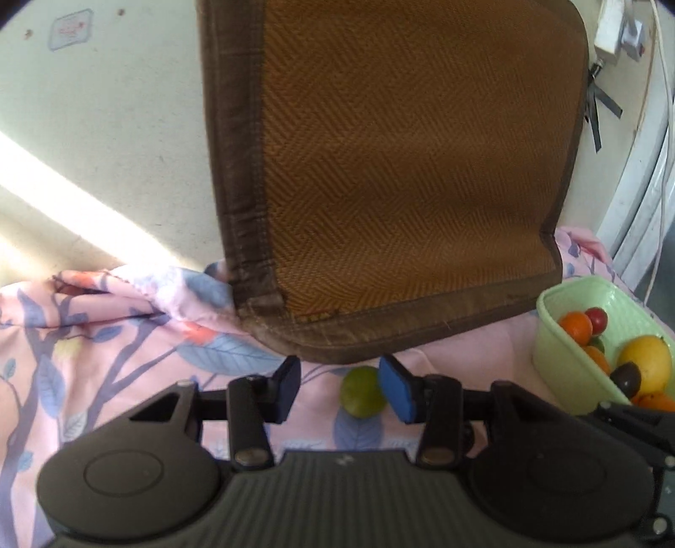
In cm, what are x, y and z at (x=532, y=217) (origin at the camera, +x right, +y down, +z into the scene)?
(22.4, -8.7, 32.1)

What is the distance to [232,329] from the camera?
210 mm

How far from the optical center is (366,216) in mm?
245

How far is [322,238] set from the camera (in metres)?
0.245

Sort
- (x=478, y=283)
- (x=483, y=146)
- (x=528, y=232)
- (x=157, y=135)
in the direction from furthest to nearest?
1. (x=528, y=232)
2. (x=478, y=283)
3. (x=483, y=146)
4. (x=157, y=135)

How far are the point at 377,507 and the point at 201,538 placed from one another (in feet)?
0.102

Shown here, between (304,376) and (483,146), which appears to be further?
(483,146)

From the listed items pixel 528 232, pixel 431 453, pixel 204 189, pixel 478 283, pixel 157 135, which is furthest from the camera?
pixel 528 232

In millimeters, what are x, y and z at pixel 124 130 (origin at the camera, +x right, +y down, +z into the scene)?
(-145, -105, 149)

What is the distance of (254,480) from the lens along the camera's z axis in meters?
0.051

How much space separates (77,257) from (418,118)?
29.1 centimetres

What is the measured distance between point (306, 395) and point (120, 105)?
0.222m

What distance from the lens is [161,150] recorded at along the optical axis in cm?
17.1

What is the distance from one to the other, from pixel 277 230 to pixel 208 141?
0.085 metres

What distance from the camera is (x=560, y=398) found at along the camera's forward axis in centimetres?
18.7

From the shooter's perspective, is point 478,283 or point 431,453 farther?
point 478,283

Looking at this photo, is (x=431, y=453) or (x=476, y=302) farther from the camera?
(x=476, y=302)

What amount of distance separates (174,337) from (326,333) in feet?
0.355

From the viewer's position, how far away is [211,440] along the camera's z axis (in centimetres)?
14.1

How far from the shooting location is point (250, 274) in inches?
9.32

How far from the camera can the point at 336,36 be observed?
5.90 inches

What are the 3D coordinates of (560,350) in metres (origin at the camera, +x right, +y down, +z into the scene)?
(0.149, 0.042, 0.176)

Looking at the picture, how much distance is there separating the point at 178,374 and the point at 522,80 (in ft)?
1.168
